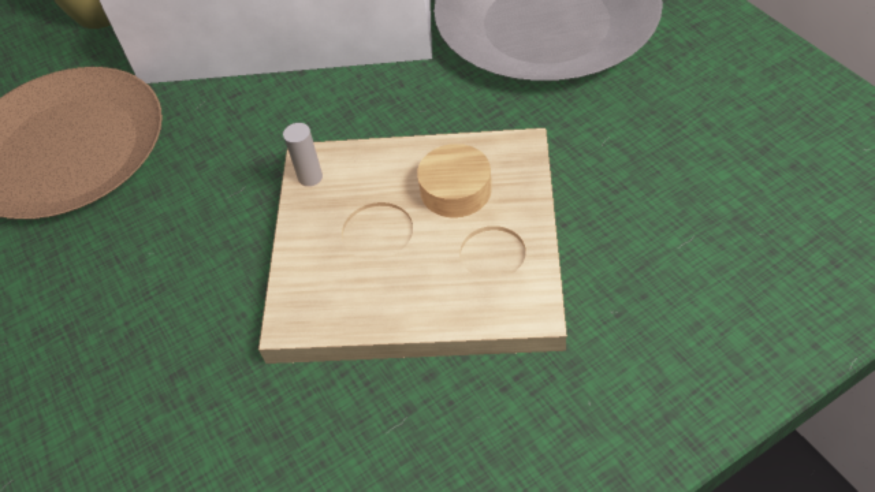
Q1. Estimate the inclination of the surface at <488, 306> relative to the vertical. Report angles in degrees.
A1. 90

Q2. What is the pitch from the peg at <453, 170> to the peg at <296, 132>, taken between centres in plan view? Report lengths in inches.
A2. 4.1

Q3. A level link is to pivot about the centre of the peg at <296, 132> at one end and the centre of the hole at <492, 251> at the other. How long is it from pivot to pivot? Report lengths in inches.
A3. 5.7

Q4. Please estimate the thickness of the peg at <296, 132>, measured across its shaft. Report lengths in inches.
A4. 0.7

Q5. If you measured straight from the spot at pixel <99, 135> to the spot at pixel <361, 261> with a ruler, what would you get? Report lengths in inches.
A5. 10.1

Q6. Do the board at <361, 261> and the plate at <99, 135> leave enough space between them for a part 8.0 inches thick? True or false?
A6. false

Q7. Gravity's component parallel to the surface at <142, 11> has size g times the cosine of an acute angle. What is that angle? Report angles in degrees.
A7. 0

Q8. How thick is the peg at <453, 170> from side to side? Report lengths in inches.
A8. 1.9

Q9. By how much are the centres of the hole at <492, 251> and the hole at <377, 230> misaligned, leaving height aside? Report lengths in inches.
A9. 3.1

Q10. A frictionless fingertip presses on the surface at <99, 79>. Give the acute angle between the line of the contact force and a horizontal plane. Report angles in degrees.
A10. 61

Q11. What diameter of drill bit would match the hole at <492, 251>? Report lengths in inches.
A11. 1.7

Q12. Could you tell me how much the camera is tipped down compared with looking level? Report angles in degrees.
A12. 53

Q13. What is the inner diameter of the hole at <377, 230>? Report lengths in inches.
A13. 1.9

